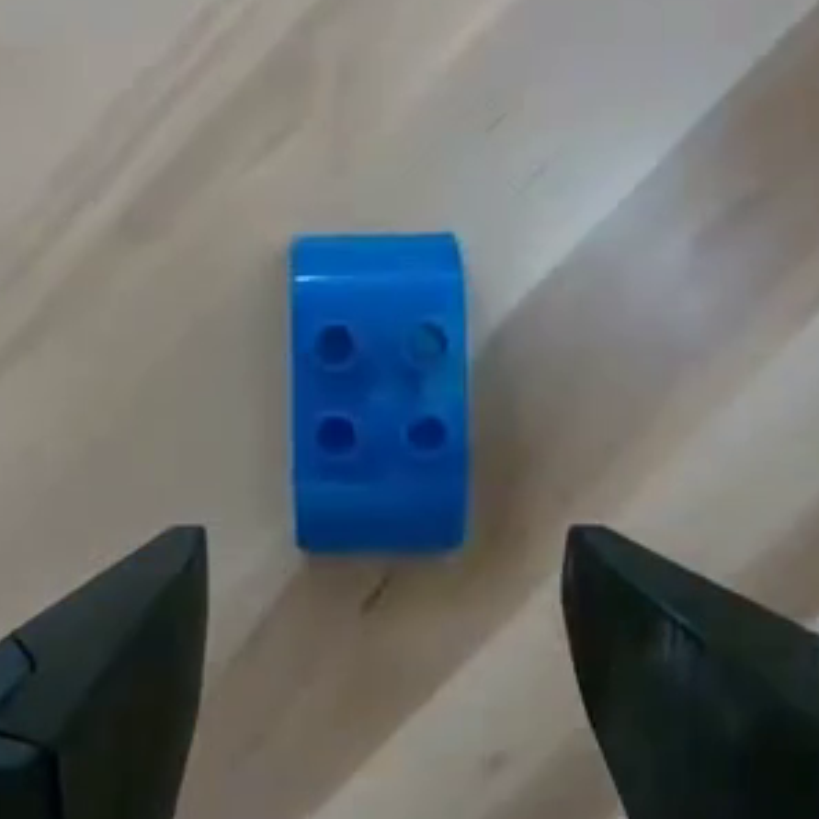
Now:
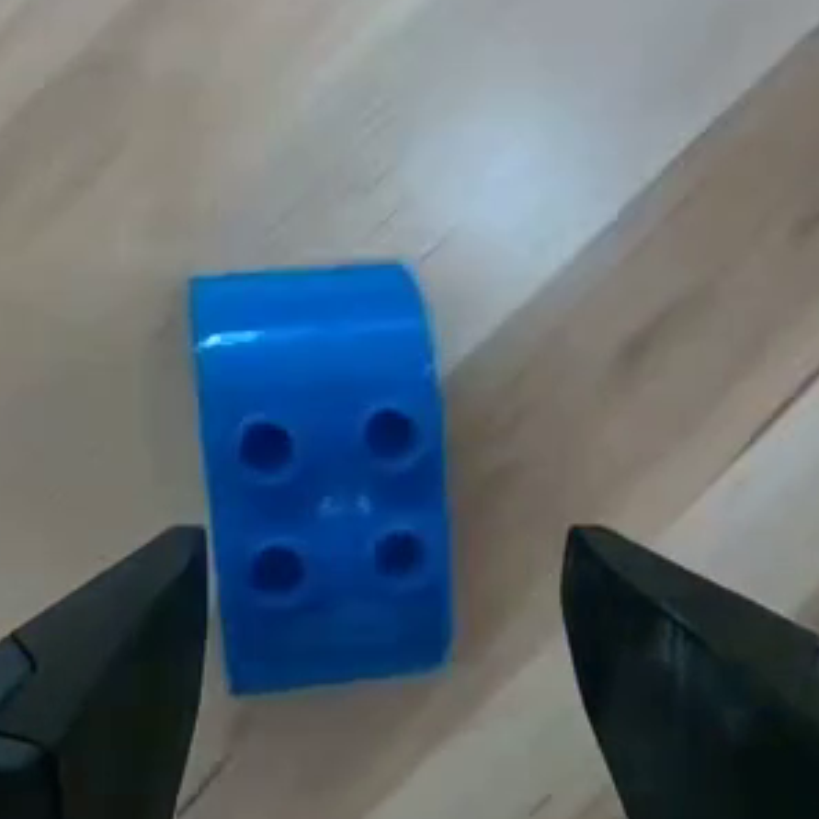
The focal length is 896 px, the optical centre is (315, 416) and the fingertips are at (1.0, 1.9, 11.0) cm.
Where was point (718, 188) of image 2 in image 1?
[766, 113]
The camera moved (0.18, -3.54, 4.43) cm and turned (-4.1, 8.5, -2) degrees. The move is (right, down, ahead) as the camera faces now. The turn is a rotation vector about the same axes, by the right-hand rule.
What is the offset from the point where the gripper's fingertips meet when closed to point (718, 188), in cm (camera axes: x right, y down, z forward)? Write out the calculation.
In image 1: (766, 113)
Lens distortion: small
With the camera's turn undone = (766, 113) rotated by (4.1, -8.5, 2) degrees = (630, 74)
Shift in y = 74 - 188 = -114 px
Pixels from centre = 74 - 416 = -342 px
Depth = (focal length · move down - pixels from centre · move ahead) / shift = (896 · (-3.54) - (-342) · 4.43) / (-114) = (-3171.84 - (-1515.06)) / (-114) = -1656.78 / (-114) = 14.5 cm
Right of the camera = (x - centre x) · depth / focal length = (718 - 315) · 14.5 / 896 = 6.5 cm
Down from the camera = (y - centre y) · depth / focal length = (188 - 416) · 14.5 / 896 = -3.7 cm
Offset = (right, down, depth) - fingertips = (6.5, -3.7, 14.5) - (1.0, 1.9, 11.0) = (5.5, -5.6, 3.5) cm
Between the fingers? no
